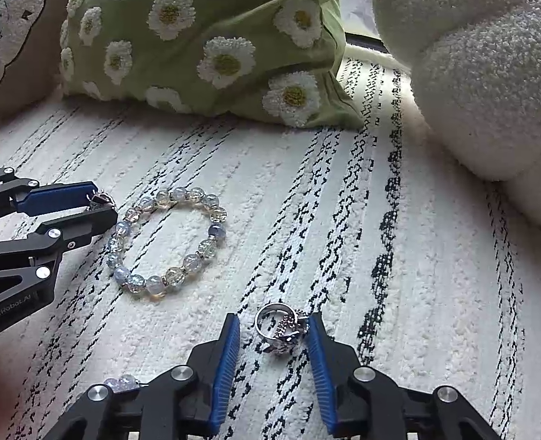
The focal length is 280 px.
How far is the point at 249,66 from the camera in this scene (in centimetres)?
19.2

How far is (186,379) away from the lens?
0.071 meters

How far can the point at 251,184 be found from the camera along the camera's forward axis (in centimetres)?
18.4

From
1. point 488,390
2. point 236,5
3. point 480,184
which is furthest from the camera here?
point 480,184

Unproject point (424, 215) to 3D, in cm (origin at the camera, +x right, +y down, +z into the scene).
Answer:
(10.2, -0.5, 16.9)

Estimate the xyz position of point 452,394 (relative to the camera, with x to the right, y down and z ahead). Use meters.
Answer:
(0.054, 0.050, 0.058)

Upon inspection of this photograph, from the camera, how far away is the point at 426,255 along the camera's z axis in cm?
15.0

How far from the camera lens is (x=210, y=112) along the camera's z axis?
0.224 meters

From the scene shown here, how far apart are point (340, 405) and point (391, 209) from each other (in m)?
0.135

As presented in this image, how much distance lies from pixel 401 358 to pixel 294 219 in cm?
9.8

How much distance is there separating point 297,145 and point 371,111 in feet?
0.315

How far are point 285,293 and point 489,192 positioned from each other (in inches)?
7.62

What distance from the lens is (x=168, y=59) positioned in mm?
195

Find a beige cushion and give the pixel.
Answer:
(16, 33)

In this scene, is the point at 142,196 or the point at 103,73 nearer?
the point at 142,196

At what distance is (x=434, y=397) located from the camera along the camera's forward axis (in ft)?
0.196

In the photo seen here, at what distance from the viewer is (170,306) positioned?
0.440ft

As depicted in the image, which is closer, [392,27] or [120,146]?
[392,27]
